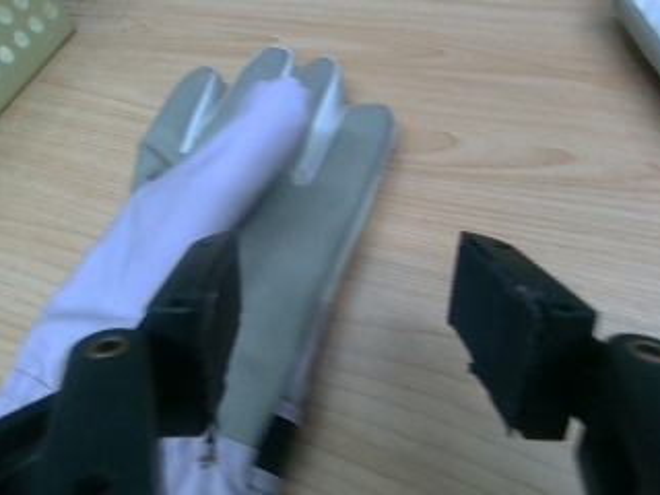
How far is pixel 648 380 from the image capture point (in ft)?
0.210

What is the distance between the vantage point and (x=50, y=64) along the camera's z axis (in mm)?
280

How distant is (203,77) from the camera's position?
8.92 inches

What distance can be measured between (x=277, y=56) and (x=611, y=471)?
0.221 meters

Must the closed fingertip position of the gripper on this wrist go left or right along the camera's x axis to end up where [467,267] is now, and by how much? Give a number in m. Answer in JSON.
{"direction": "right", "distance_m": 0.028}

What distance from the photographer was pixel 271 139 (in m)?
0.146

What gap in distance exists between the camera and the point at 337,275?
163 millimetres

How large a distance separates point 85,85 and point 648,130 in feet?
0.991

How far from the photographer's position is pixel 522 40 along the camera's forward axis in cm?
24.8

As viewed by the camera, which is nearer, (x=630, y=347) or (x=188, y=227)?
(x=630, y=347)

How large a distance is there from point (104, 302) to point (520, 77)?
0.221 m

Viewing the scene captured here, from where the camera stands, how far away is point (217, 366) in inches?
2.94

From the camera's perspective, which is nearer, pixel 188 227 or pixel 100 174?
pixel 188 227

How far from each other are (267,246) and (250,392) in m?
0.055

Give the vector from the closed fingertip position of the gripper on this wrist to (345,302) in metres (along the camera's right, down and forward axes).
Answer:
(0.004, 0.015, 0.065)

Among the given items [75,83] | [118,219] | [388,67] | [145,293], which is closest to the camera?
[145,293]

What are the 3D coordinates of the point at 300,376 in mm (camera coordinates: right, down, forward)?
(-10, 40, 140)

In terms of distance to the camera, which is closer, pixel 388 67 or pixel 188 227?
pixel 188 227

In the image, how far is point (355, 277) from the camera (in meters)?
0.183

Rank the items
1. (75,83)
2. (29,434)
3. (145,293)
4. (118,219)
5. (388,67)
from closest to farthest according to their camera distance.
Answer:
(29,434)
(145,293)
(118,219)
(388,67)
(75,83)

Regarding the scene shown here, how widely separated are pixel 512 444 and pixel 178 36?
28.9 cm

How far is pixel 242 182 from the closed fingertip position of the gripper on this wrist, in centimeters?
5.1

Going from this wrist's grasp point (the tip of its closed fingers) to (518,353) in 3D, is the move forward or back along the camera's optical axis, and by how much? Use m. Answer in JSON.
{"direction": "back", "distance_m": 0.034}

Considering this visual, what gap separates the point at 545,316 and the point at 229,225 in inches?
3.98

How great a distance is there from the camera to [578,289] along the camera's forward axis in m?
0.172

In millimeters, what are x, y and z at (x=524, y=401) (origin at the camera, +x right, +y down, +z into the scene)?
(33, 26, 79)

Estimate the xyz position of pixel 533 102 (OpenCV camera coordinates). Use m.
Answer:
(0.098, -0.071, 0.224)
